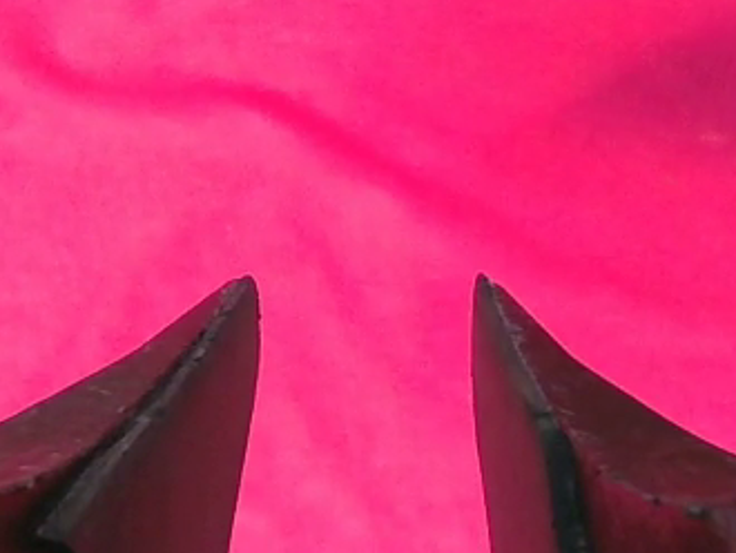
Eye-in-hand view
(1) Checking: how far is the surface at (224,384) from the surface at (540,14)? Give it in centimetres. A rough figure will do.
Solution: 12 cm
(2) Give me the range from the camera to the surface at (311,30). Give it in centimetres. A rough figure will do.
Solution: 20 cm
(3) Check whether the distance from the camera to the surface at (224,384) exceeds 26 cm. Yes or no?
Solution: no
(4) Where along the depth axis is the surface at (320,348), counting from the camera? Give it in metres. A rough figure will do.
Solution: 0.22 m
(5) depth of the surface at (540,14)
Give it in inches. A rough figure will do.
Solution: 8 in
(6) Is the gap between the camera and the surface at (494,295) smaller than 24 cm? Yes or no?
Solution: yes
